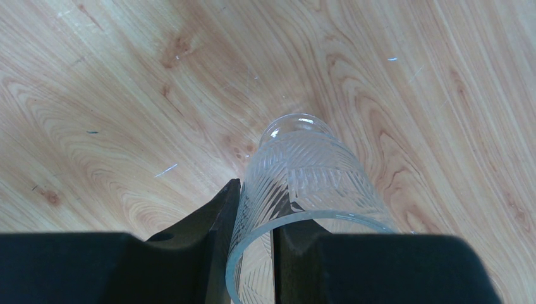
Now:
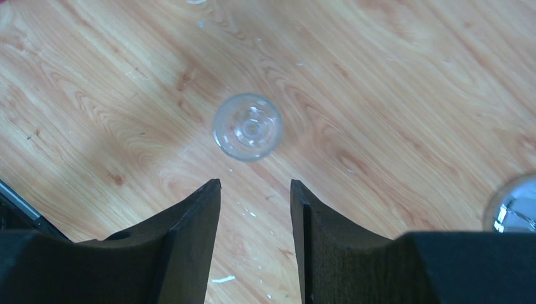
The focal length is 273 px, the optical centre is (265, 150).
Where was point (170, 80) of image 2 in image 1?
[149, 43]
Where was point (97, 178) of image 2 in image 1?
[13, 190]
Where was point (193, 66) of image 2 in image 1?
[197, 25]
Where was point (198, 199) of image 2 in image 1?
on the gripper
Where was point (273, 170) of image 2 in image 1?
hidden
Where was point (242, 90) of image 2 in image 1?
[281, 87]
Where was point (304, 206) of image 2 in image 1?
on the gripper
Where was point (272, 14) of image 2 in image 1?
out of view
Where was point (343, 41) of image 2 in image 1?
[482, 29]
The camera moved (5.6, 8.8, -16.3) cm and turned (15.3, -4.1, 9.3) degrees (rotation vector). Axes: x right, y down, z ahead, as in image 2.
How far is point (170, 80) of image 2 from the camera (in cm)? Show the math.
Same point in image 1: (149, 43)
Lens distortion: small
Without the rotation = (149, 43) rotated by (-15.3, 4.1, -9.3) degrees = (168, 139)
Shift in y = 139 - 80 = 59 px
Pixels from centre = 139 - 150 = -11 px
Depth = (focal length · move down - pixels from centre · move ahead) / shift = (273 · 8.8 - (-11) · (-16.3)) / 59 = (2402.4 - 179.3) / 59 = 2223.1 / 59 = 37.7 cm
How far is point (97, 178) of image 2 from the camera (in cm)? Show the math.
Same point in image 1: (13, 190)
Lens distortion: small
Without the rotation = (13, 190) rotated by (-15.3, 4.1, -9.3) degrees = (41, 306)
Shift in y = 306 - 178 = 128 px
Pixels from centre = 306 - 150 = 156 px
Depth = (focal length · move down - pixels from centre · move ahead) / shift = (273 · 8.8 - 156 · (-16.3)) / 128 = (2402.4 - (-2542.8)) / 128 = 4945.2 / 128 = 38.6 cm
